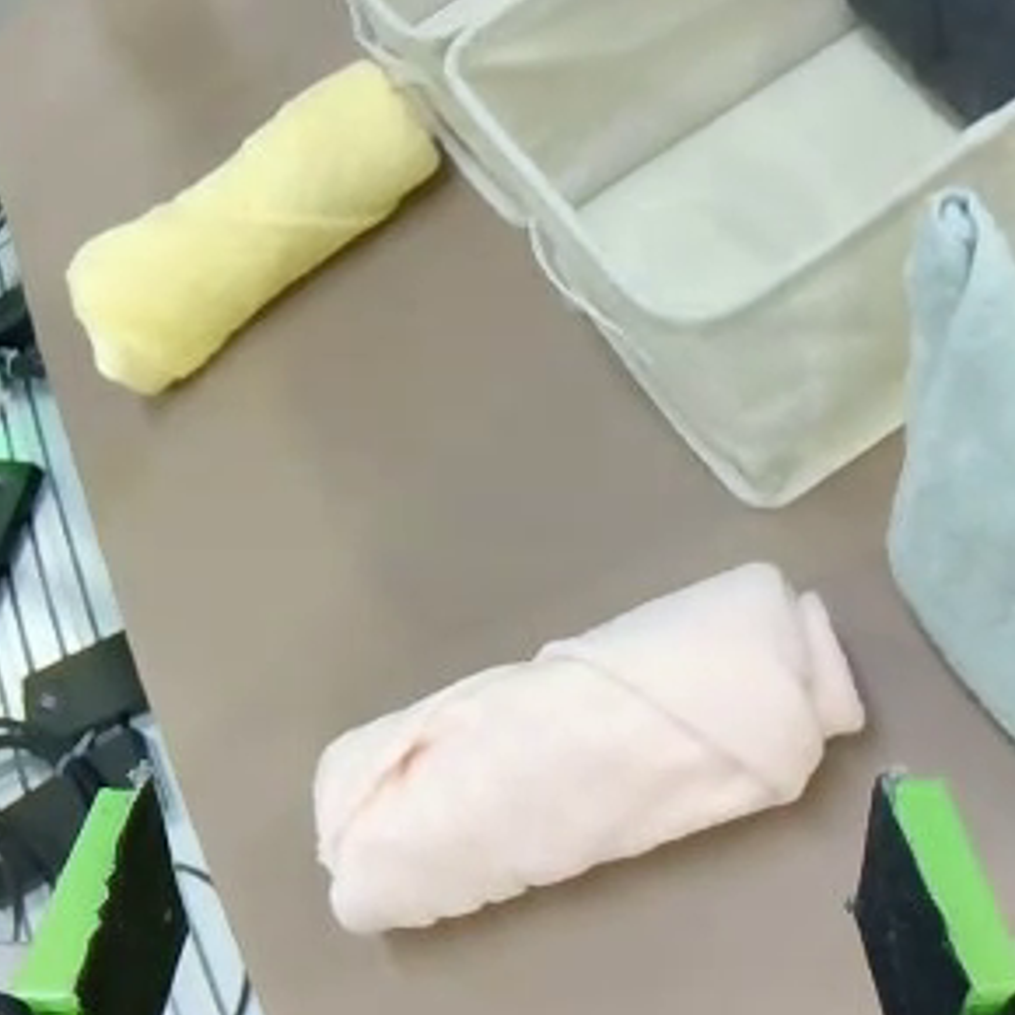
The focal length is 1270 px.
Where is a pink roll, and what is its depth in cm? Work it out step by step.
Location: (680, 719)
Edges: (325, 860), (841, 653)
Size in the image = sqrt((841 - 325)**2 + (860 - 653)**2) = 556 px
Actual size ~ 21.2 cm
Depth = focal length * actual size / size in the image = 1270 * 21.2 / 556 = 48.4 cm
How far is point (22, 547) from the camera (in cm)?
92.8
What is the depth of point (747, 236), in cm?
61.6
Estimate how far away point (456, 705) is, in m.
0.483
